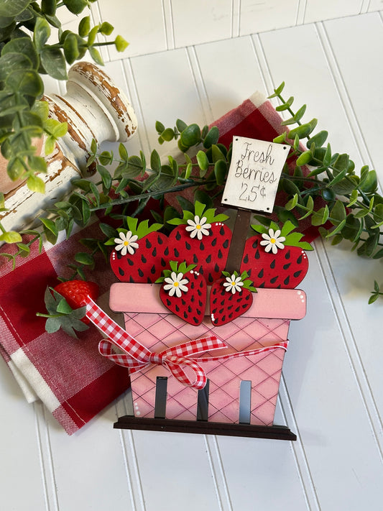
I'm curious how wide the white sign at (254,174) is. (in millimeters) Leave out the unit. 42
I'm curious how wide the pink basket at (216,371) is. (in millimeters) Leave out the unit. 134
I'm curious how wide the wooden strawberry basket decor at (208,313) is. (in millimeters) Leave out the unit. 168
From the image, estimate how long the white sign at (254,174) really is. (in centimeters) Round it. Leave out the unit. 6
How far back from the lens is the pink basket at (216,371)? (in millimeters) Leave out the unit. 635
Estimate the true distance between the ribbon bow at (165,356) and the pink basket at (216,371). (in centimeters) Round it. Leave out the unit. 5
